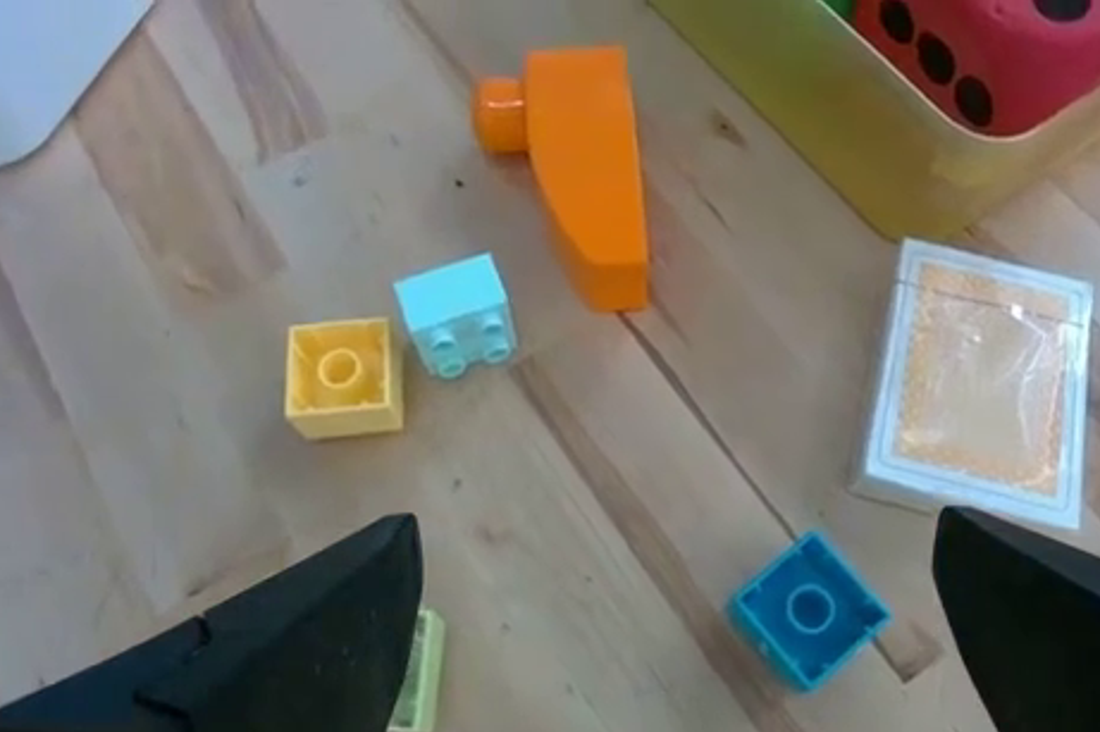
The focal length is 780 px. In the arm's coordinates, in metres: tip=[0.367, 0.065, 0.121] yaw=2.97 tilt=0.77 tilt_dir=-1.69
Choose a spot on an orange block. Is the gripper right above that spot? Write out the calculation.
Orange block: pixel (557, 113)
Spot straight below the gripper: (680, 660)
Offset right in the picture ≈ -0.038 m
Offset up in the picture ≈ 0.179 m
Picture right, in the arm's axes = (cos(yaw), sin(yaw)) = (cos(2.97), sin(2.97)) = (-0.985, 0.171)
Picture up, in the arm's axes = (-sin(yaw), cos(yaw)) = (-0.171, -0.985)
Move = offset right × picture right + offset up × picture up = -0.038 × (-0.985, 0.171) + 0.179 × (-0.171, -0.985) = (0.007, -0.183) m
Target = tip + move = (0.367, 0.065) + (0.007, -0.183) = (0.374, -0.118) m
Length of the move = √(0.007² + (-0.183)²) = 0.183 m
Lined up (within 0.02 m)? 0.183 ≥ 0.02, so no
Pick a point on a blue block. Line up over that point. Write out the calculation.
Blue block: pixel (805, 609)
Spot straight below the gripper: (680, 660)
Offset right in the picture ≈ 0.035 m
Offset up in the picture ≈ 0.012 m
Picture right, in the arm's axes = (cos(yaw), sin(yaw)) = (cos(2.97), sin(2.97)) = (-0.985, 0.171)
Picture up, in the arm's axes = (-sin(yaw), cos(yaw)) = (-0.171, -0.985)
Move = offset right × picture right + offset up × picture up = 0.035 × (-0.985, 0.171) + 0.012 × (-0.171, -0.985) = (-0.037, -0.006) m
Target = tip + move = (0.367, 0.065) + (-0.037, -0.006) = (0.330, 0.059) m
Length of the move = √((-0.037)² + (-0.006)²) = 0.037 m
Lined up to begin with (within 0.02 m)? 0.037 ≥ 0.02, so no
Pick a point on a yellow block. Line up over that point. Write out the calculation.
Yellow block: pixel (344, 394)
Spot straight below the gripper: (680, 660)
Offset right in the picture ≈ -0.102 m
Offset up in the picture ≈ 0.077 m
Picture right, in the arm's axes = (cos(yaw), sin(yaw)) = (cos(2.97), sin(2.97)) = (-0.985, 0.171)
Picture up, in the arm's axes = (-sin(yaw), cos(yaw)) = (-0.171, -0.985)
Move = offset right × picture right + offset up × picture up = -0.102 × (-0.985, 0.171) + 0.077 × (-0.171, -0.985) = (0.087, -0.093) m
Target = tip + move = (0.367, 0.065) + (0.087, -0.093) = (0.454, -0.028) m
Length of the move = √(0.087² + (-0.093)²) = 0.127 m
Lined up to begin with (within 0.02 m)? 0.127 ≥ 0.02, so no
